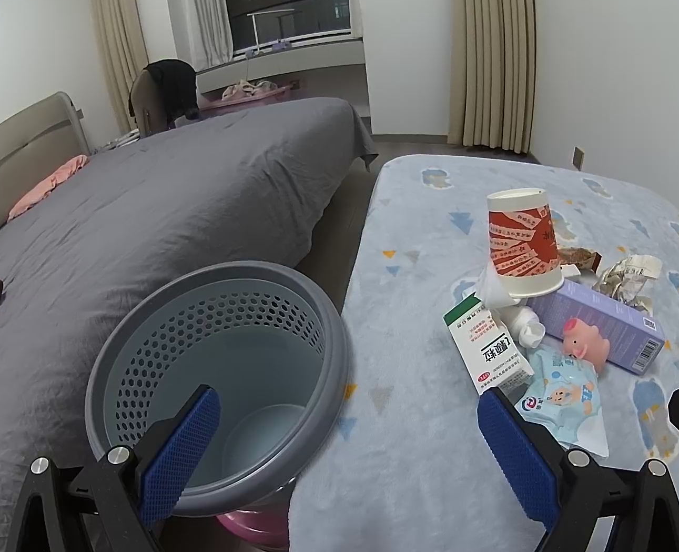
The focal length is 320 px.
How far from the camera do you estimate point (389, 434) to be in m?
0.203

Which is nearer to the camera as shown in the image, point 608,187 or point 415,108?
point 608,187

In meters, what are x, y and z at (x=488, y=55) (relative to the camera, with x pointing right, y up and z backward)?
(0.840, 1.302, -1.407)

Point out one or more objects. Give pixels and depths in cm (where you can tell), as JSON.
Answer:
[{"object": "grey perforated bin", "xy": [218, 383]}, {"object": "pink basin", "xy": [255, 525], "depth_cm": 33.8}, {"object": "grey cover", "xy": [150, 241], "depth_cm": 43.5}]

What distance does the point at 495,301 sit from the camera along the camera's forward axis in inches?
9.10

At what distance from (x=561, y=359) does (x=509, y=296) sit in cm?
6.9

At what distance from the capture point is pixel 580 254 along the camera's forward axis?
0.286m

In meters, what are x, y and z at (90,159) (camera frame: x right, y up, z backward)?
(-1.638, 0.801, -1.557)

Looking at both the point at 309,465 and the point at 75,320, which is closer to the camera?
the point at 309,465

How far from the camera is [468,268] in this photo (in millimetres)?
327

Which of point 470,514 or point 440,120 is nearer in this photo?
point 470,514

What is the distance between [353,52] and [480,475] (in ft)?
7.835

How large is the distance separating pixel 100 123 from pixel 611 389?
10.595 ft

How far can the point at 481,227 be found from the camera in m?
0.385

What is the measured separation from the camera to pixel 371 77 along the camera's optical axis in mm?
1820

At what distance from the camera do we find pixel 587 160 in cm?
99.3

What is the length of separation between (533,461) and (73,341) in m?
0.445

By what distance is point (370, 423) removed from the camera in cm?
21.1
